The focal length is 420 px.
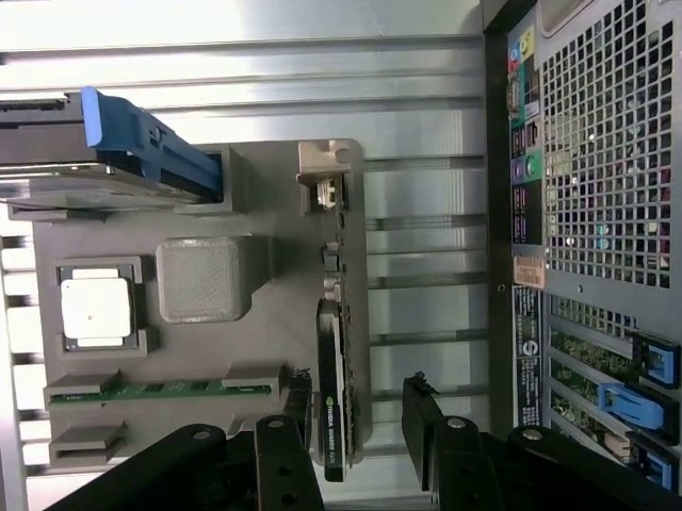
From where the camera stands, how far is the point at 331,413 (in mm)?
208

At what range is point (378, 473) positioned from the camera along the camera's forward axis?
0.298 m

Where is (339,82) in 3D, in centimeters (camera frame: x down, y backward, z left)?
(-11.8, -27.8, 0.0)

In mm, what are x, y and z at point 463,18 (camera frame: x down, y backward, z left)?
(-160, -275, -81)

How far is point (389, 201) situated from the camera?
0.284m

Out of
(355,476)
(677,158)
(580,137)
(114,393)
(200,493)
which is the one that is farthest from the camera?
(355,476)

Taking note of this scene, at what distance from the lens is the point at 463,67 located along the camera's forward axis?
0.910 ft

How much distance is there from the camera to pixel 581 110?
0.637 ft

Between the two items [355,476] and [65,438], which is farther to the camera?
[355,476]

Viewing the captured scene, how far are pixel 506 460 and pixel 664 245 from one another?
10.6 cm

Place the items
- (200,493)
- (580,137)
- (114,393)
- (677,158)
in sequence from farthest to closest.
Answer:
(114,393), (580,137), (677,158), (200,493)

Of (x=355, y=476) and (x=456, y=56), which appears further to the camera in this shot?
(x=355, y=476)

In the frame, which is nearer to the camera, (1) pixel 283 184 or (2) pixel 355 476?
(1) pixel 283 184

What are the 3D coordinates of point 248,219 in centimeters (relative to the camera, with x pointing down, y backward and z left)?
(-2.7, -27.6, 6.0)

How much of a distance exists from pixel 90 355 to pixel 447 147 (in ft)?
0.880

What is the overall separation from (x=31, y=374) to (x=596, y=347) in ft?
1.144

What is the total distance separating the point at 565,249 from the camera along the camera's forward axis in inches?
8.25

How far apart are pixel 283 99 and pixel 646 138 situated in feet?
0.673

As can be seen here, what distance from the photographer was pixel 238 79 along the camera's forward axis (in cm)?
27.7

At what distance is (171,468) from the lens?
0.084m

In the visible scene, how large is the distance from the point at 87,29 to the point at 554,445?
1.117 ft

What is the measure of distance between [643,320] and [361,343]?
16.5 centimetres

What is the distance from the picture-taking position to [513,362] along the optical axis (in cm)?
27.5
